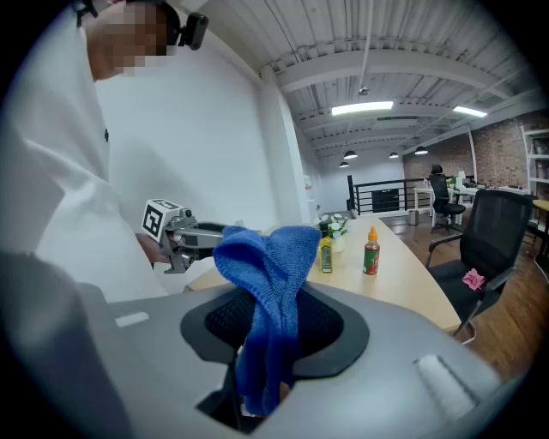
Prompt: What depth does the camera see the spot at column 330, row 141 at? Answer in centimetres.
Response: about 445.3 cm

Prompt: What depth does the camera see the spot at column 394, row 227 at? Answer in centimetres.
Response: about 221.9 cm

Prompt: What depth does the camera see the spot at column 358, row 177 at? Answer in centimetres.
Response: about 523.5 cm

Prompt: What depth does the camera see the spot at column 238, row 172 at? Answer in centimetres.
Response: about 98.9 cm

